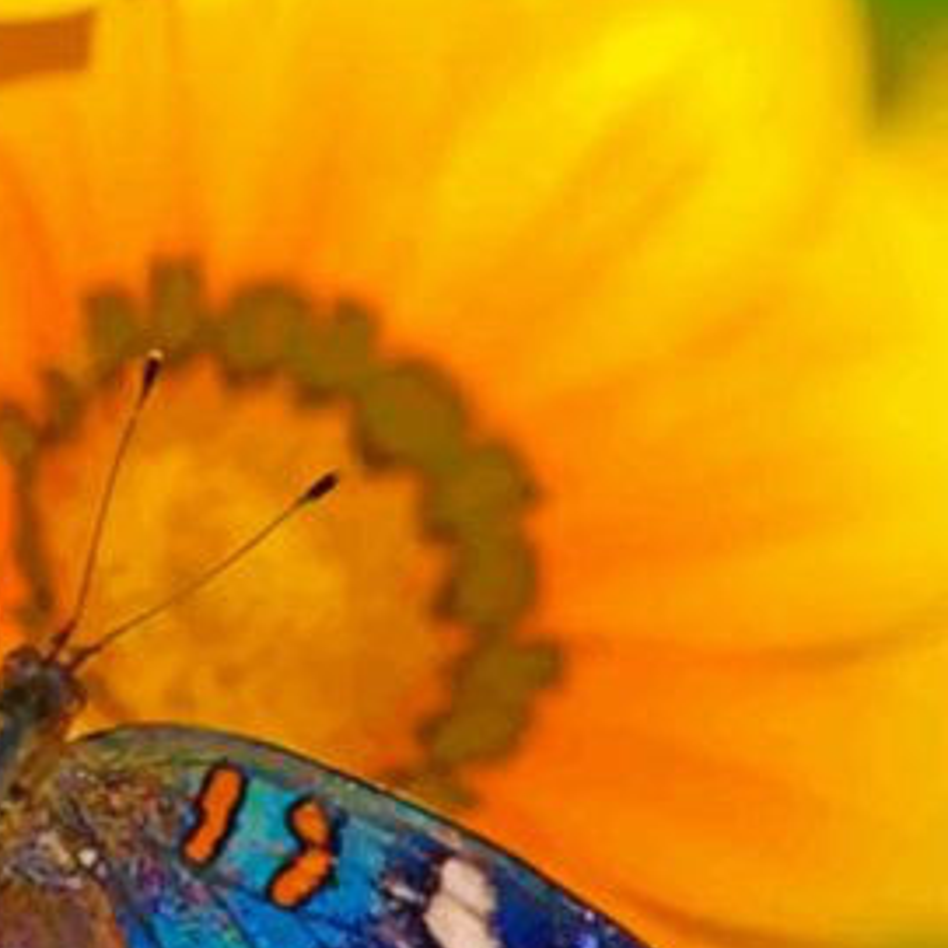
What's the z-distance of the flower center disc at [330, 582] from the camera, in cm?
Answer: 24.5cm.
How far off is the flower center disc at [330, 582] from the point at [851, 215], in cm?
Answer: 2.4cm.
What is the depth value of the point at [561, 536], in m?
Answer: 0.243m.
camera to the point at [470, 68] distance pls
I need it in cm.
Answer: 24.1cm.
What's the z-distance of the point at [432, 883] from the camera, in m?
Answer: 0.221m.
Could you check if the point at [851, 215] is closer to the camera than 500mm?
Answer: Yes.
